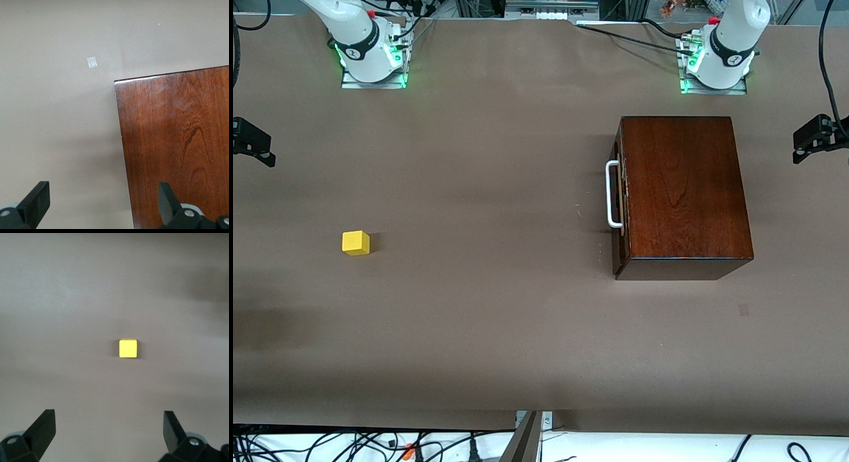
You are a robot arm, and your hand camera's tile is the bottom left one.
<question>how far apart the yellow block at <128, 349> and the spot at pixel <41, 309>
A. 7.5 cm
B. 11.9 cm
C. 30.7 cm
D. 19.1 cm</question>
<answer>C</answer>
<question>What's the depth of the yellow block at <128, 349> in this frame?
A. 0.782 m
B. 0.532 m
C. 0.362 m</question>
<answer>B</answer>
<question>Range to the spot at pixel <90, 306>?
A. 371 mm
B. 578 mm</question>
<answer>B</answer>
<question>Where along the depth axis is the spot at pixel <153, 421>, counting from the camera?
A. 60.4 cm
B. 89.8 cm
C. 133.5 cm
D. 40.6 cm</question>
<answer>A</answer>
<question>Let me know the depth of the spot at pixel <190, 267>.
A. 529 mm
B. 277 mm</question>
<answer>A</answer>
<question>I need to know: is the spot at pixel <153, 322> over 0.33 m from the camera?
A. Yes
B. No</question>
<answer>A</answer>
